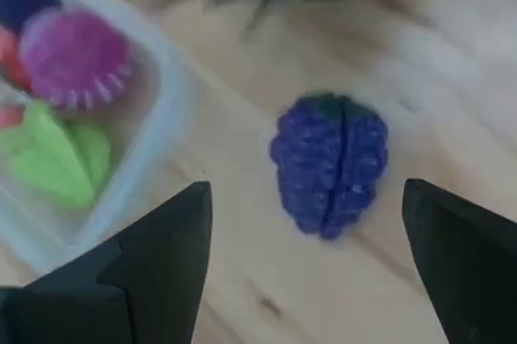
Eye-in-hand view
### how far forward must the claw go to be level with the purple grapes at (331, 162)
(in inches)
2 in.

